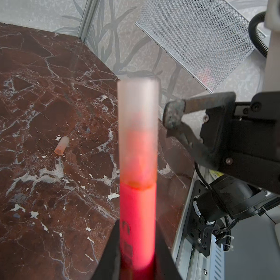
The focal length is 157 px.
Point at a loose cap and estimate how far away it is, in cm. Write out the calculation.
Location: (61, 148)
Edges: (57, 154), (66, 136)
Apparent size = √((66 - 57)² + (154 - 136)²) = 20 px
Physical size ≈ 3.8 cm
Distance = focal length · physical size / apparent size = 157 · 3.8 / 20 = 29.8 cm
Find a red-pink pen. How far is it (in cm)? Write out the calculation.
Location: (137, 206)
Edges: (119, 179), (156, 179)
Apparent size = 156 - 119 = 37 px
Physical size ≈ 1.4 cm
Distance = focal length · physical size / apparent size = 157 · 1.4 / 37 = 5.9 cm
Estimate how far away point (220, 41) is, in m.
0.496
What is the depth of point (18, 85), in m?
0.351
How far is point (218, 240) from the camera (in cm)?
39.4
